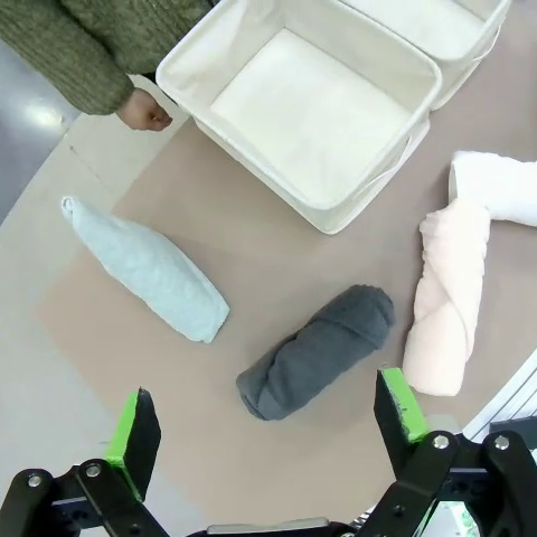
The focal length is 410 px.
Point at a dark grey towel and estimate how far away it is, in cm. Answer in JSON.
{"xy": [352, 324], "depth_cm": 43.3}
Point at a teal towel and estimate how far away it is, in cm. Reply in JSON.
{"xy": [134, 254], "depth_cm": 45.8}
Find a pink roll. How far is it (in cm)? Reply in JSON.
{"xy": [454, 232], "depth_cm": 39.8}
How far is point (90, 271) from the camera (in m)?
0.634
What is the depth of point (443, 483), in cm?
7.5
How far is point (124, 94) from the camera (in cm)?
52.9
